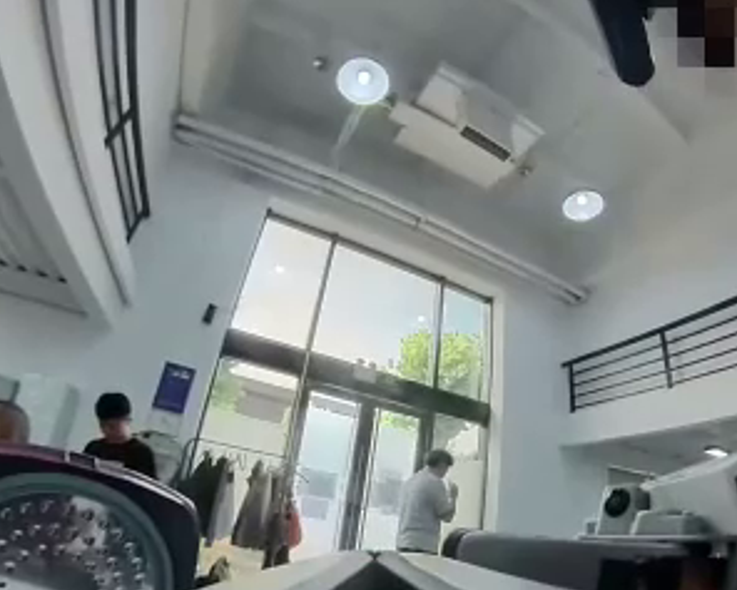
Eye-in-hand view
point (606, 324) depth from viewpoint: 16 feet.
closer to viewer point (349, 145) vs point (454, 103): Point (454, 103).
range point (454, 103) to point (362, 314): 9 feet.
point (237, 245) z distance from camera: 14 feet.
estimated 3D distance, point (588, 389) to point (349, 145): 15 feet.
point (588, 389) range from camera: 15 feet.
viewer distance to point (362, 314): 15 feet.
